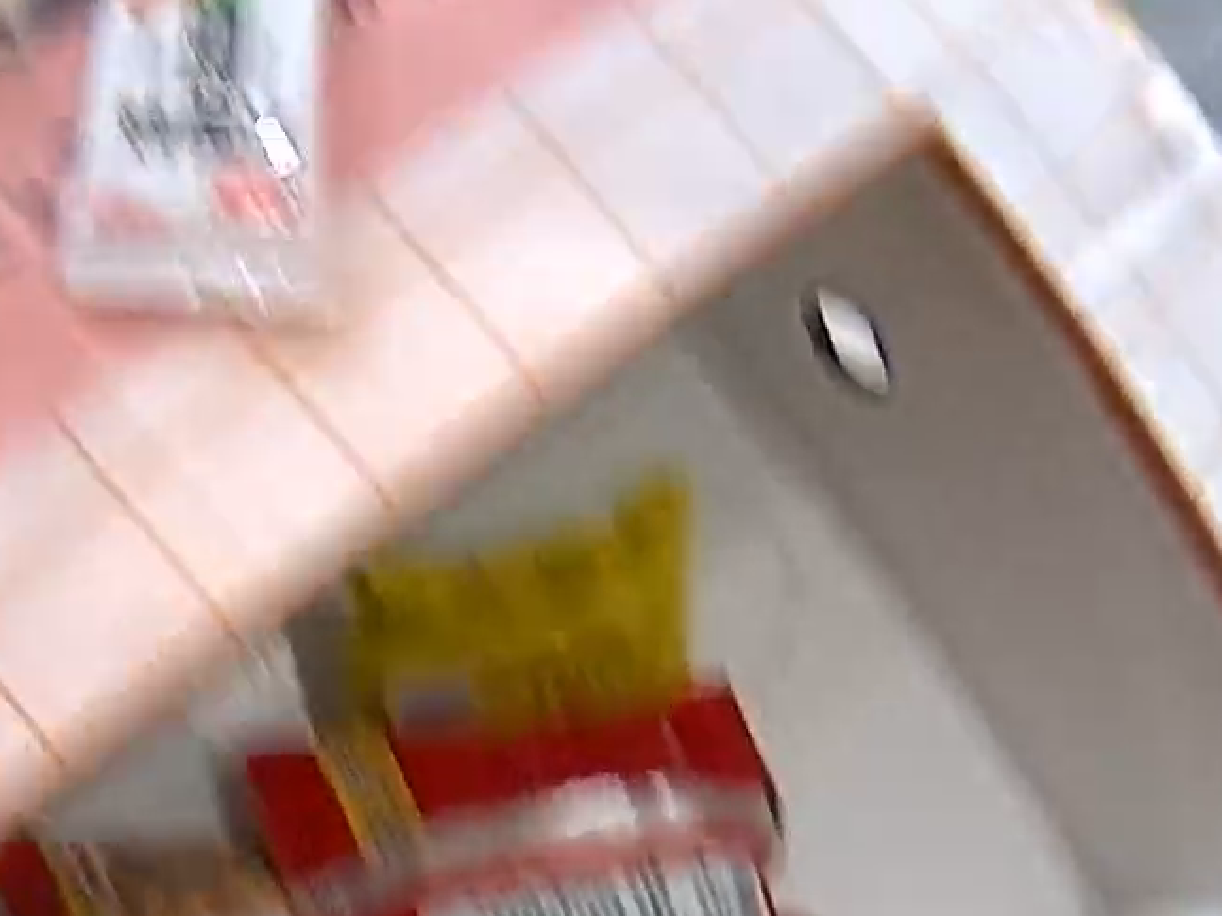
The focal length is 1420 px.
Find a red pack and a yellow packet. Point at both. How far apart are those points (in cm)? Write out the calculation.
Red pack: at (465, 888), depth ~ 29.1 cm
Yellow packet: at (571, 624), depth ~ 33.2 cm
Difference across the image ~ 6.2 cm
Depth difference = 33.2 - 29.1 = 4.1 cm
Straight-line distance = sqrt(difference across the image**2 + depth difference**2) = sqrt(6.2**2 + 4.1**2) = 7.4 cm
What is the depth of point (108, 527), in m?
0.319
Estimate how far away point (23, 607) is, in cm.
31.2
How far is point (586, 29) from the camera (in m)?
0.359
